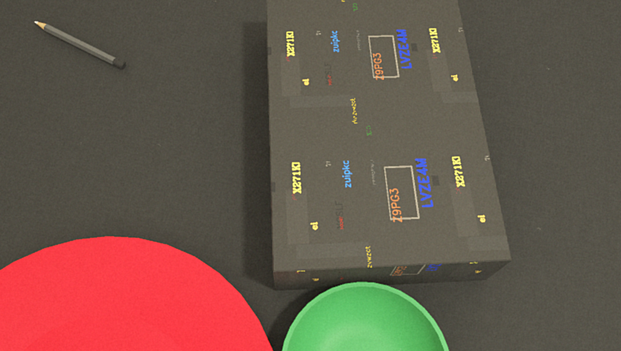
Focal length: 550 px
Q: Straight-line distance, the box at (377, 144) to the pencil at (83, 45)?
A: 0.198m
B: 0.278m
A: B: 0.278m
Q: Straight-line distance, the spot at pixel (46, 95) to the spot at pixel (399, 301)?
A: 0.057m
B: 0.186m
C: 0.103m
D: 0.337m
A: D: 0.337m
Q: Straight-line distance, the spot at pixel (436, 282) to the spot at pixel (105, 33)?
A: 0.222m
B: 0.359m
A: B: 0.359m
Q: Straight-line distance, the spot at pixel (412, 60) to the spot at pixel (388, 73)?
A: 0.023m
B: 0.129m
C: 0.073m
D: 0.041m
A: A: 0.023m
